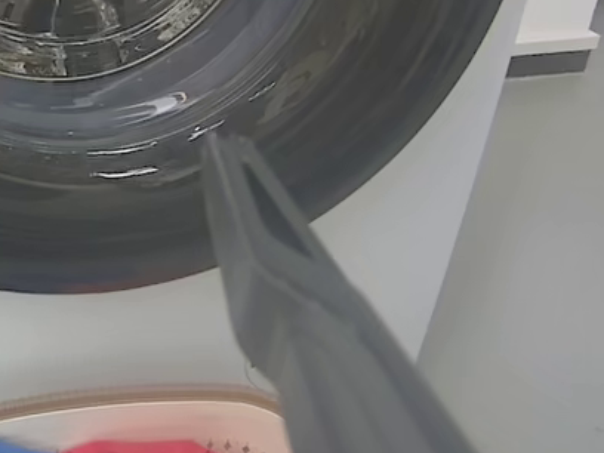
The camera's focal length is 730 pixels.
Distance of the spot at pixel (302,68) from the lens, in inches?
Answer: 18
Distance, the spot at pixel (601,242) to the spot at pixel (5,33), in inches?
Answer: 32
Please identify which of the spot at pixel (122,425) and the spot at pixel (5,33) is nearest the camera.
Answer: spot at pixel (5,33)
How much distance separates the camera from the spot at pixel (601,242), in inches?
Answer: 41
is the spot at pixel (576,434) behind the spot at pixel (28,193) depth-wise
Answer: Yes.
